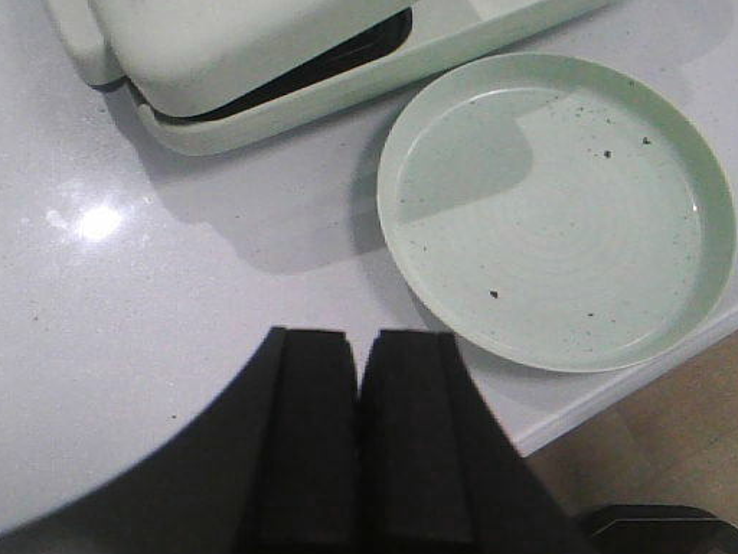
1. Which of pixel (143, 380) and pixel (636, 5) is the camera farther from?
pixel (636, 5)
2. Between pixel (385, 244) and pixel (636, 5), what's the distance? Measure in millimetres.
234
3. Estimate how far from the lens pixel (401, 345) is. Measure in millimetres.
109
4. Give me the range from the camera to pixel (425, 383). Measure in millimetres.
99
